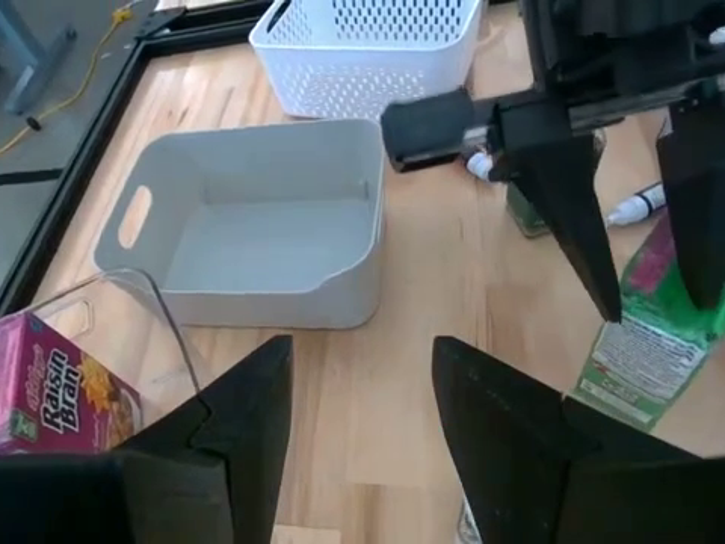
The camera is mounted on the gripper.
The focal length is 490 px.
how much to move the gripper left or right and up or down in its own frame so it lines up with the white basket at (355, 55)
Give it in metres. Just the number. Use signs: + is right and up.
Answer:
[0.017, 0.090]
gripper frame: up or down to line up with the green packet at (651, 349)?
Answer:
down
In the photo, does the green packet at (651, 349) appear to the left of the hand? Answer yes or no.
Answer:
No
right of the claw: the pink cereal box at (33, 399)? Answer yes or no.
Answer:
No
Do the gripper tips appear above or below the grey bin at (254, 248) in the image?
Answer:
Below
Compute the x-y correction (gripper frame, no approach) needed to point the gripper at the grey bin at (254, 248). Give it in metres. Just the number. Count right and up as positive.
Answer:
[-0.067, -0.062]
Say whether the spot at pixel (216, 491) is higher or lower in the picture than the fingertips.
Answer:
Lower
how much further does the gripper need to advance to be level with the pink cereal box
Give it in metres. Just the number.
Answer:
0.106
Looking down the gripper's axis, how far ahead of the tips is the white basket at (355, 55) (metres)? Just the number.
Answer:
0.347
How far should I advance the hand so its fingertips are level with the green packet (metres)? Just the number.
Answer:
0.077
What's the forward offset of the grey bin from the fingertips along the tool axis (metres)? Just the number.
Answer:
0.296
